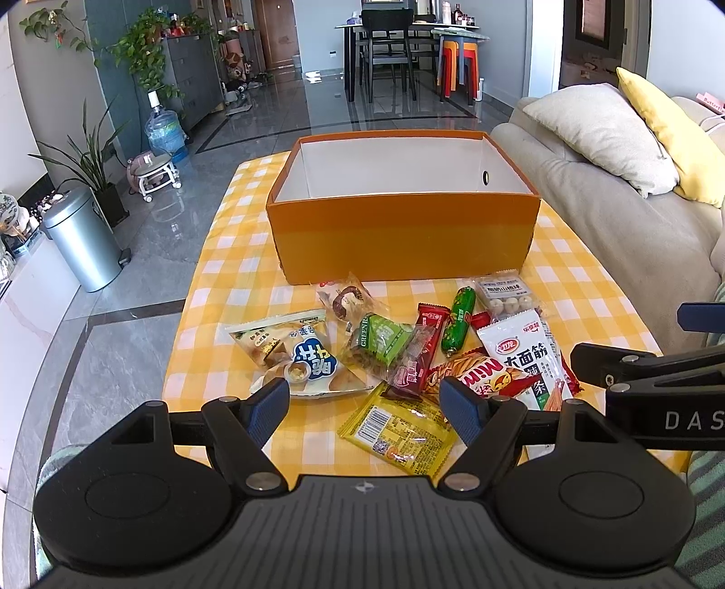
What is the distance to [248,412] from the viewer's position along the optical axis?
98 millimetres

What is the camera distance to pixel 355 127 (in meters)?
2.072

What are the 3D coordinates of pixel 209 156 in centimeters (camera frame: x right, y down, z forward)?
(-106.1, -100.6, 198.4)

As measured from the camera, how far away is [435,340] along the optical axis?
1.035ft

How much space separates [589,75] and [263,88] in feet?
12.811

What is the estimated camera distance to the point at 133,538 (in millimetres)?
36

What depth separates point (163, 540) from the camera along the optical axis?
0.038 m

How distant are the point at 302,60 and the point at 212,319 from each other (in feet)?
15.712

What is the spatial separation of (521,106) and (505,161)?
67.2 centimetres

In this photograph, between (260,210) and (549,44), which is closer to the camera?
(260,210)

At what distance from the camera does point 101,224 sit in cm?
102.1

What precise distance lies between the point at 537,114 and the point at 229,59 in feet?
15.898

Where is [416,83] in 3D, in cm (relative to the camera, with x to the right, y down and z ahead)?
(55.7, -235.3, 304.9)

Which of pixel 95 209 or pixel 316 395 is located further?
pixel 95 209

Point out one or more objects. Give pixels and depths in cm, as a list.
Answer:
- snack packets (399,357): 29.0 cm
- orange box (403,239): 35.2 cm

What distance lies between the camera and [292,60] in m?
4.437

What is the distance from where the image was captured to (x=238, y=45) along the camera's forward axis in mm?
3617

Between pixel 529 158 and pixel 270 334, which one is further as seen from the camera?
pixel 529 158
